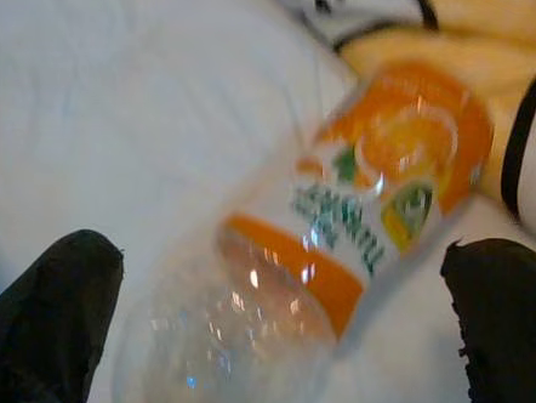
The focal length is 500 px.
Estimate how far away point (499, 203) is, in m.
0.184
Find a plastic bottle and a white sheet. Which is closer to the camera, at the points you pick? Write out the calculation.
Plastic bottle: pixel (224, 353), depth ≈ 16.5 cm
White sheet: pixel (92, 74), depth ≈ 24.9 cm
Depths: 16.5 < 24.9
Answer: plastic bottle
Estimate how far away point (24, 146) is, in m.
0.227
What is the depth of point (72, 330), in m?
0.078
